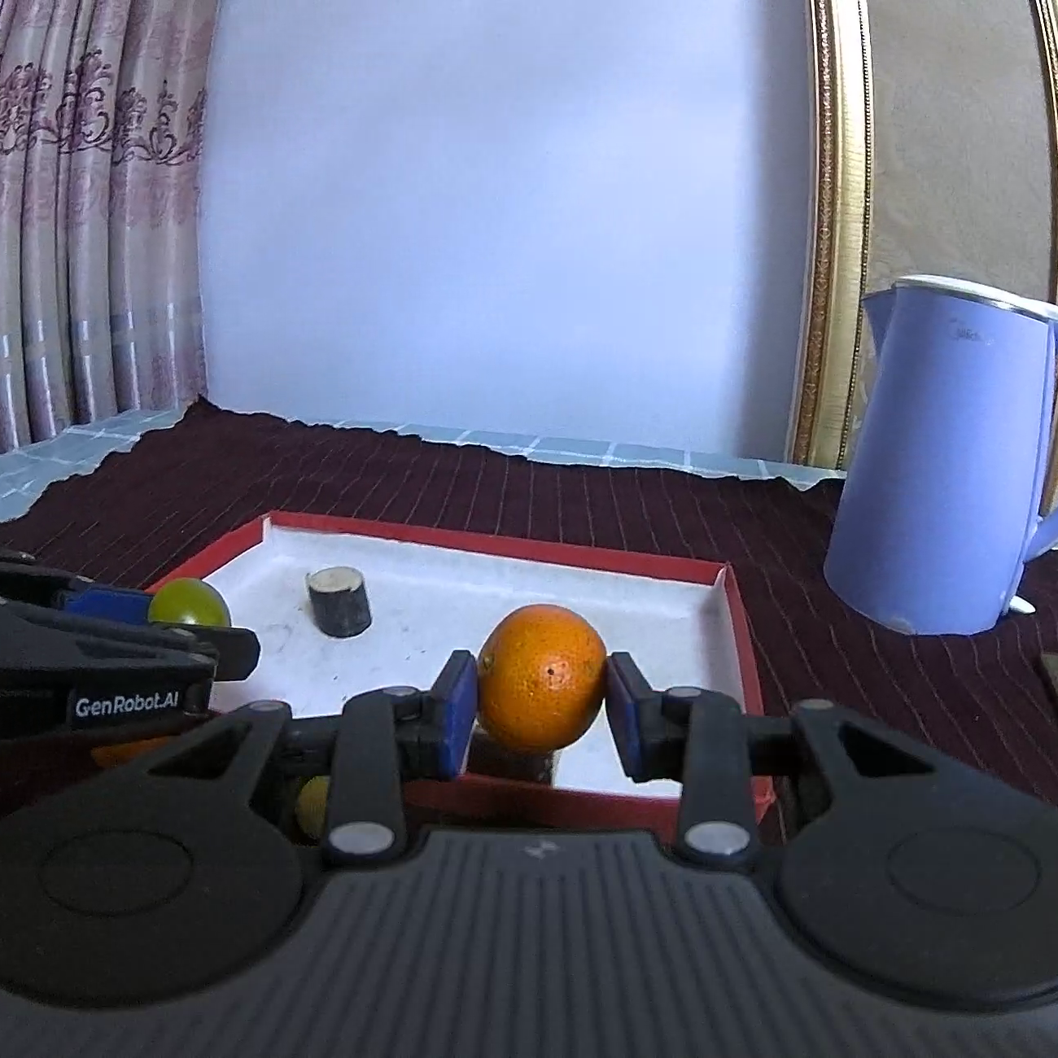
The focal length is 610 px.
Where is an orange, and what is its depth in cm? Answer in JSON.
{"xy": [544, 659], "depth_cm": 13.4}
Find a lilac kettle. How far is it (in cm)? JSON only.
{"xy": [937, 526], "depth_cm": 32.2}
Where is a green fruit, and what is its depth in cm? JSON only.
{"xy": [187, 601], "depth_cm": 18.2}
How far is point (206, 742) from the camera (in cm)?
7.3
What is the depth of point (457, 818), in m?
0.210
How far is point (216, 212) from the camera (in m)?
1.045
